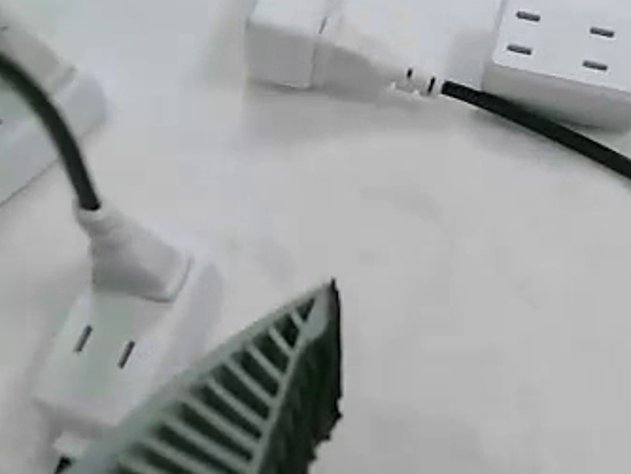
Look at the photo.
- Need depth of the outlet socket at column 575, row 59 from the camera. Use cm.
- It's about 21 cm away.
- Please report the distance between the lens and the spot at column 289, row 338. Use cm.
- The camera is 12 cm from the spot at column 289, row 338.
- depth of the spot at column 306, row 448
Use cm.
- About 11 cm from the camera.
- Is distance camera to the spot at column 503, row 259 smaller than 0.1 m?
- no
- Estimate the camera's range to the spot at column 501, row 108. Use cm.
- 22 cm or so.
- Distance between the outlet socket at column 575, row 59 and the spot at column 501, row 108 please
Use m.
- About 0.02 m.
